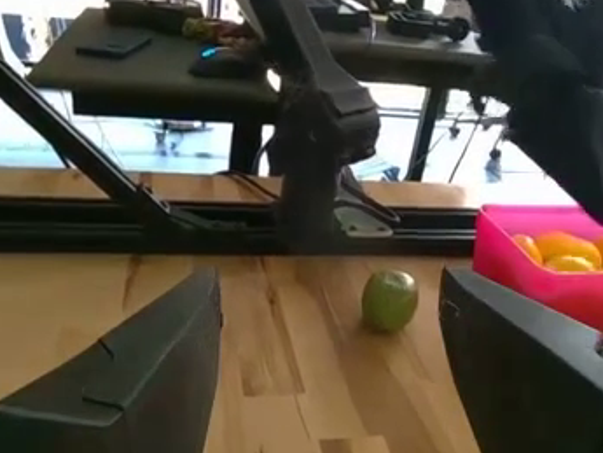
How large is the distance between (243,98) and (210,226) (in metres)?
0.332

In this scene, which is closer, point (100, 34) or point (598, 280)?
point (598, 280)

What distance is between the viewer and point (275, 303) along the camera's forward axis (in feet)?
1.615

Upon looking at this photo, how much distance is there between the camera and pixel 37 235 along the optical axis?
1.656 feet

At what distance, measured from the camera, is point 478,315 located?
9.1 cm

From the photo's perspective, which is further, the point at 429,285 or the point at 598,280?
the point at 429,285

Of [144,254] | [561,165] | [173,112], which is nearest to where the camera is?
[561,165]

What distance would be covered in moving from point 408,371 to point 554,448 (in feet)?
1.239

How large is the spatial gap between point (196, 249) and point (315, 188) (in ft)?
0.417

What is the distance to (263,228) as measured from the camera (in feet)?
1.879

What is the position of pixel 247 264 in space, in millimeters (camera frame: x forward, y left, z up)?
(541, 52, -36)

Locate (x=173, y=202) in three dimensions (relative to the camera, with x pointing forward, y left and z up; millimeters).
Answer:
(602, 136, 26)

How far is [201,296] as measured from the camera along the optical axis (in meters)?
0.090

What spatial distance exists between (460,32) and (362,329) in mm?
697

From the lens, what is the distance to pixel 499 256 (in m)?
0.532

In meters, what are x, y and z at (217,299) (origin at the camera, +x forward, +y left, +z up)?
(0.095, 0.014, -0.012)

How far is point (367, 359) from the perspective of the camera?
446mm

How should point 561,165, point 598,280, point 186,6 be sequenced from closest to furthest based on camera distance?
point 561,165 < point 598,280 < point 186,6

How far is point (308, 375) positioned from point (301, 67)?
0.866 ft

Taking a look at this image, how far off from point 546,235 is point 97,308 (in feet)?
1.426

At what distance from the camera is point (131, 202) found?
1.687 ft

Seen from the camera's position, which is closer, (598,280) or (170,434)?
(170,434)

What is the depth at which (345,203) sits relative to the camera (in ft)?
1.978
